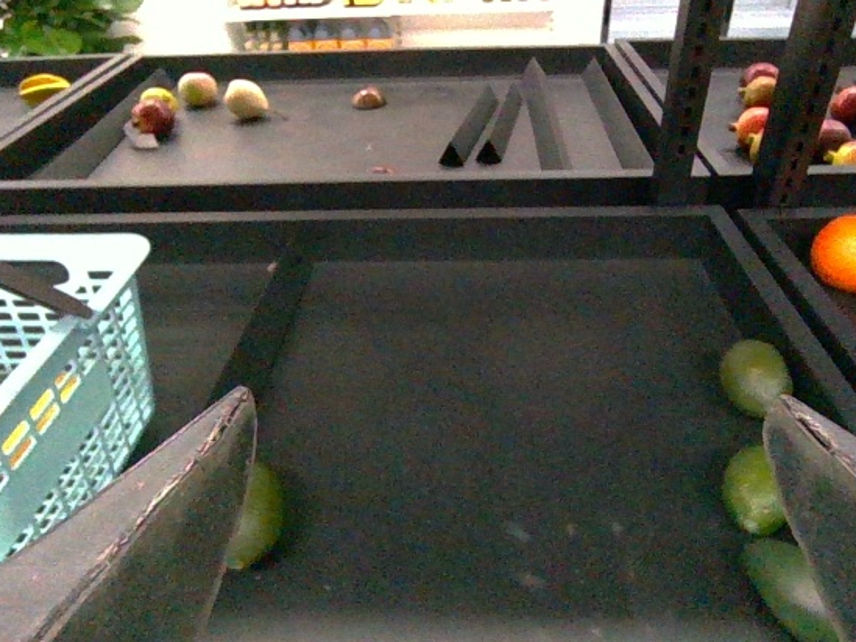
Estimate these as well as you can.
how far from the basket at x=53, y=360 are the gripper tips right now
(in m) Round it. Return JSON. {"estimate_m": 0.45}
